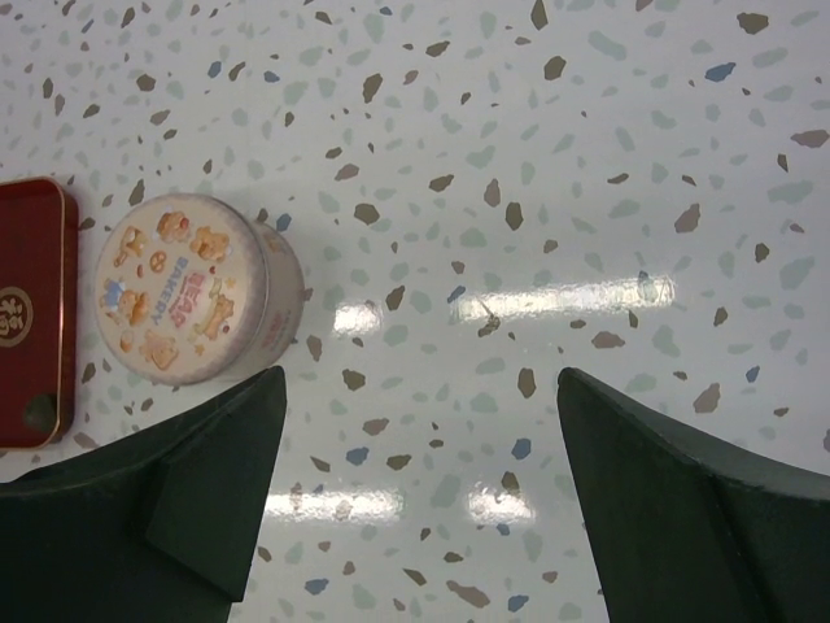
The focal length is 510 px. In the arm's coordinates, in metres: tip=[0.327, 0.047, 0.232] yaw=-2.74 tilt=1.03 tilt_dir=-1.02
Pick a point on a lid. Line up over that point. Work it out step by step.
Lid: at (183, 278)
Spot straight below the gripper: (500, 387)
Error right in the picture ~ -0.204 m
Error up in the picture ~ 0.072 m
Picture right, in the arm's axes = (cos(yaw), sin(yaw)) = (cos(-2.74), sin(-2.74)) = (-0.920, -0.391)
Picture up, in the arm's axes = (-sin(yaw), cos(yaw)) = (0.391, -0.920)
Move = error right * picture right + error up * picture up = -0.204 * (-0.920, -0.391) + 0.072 * (0.391, -0.920) = (0.216, 0.014) m
Goal = tip + move = (0.327, 0.047) + (0.216, 0.014) = (0.543, 0.061) m
Length of the move = sqrt(0.216**2 + 0.014**2) = 0.216 m
Lined up before the move (within 0.02 m)? 0.216 >= 0.02, so no
